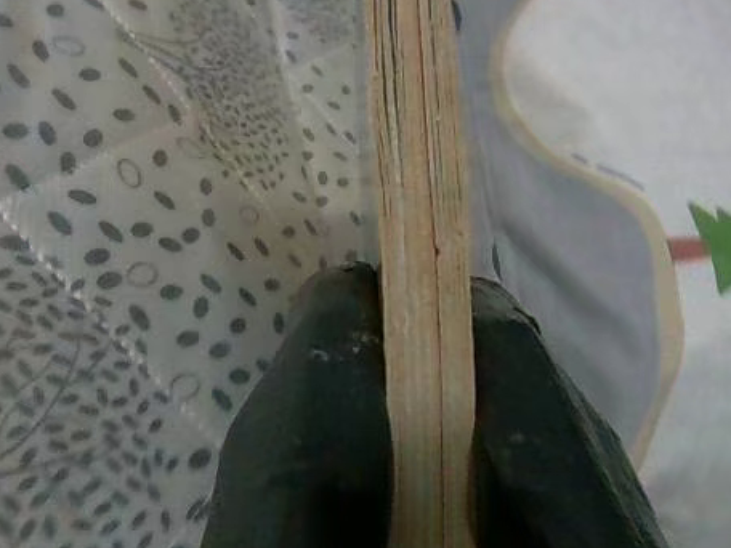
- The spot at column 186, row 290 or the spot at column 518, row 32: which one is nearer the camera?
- The spot at column 186, row 290.
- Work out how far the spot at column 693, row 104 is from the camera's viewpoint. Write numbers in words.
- Twelve inches.
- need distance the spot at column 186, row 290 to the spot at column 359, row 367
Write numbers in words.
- Six inches.
